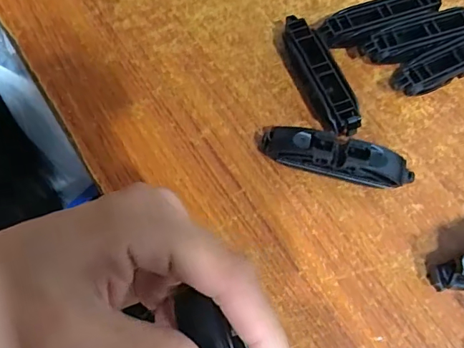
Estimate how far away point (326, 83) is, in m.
0.258
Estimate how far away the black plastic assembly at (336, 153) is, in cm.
24.7
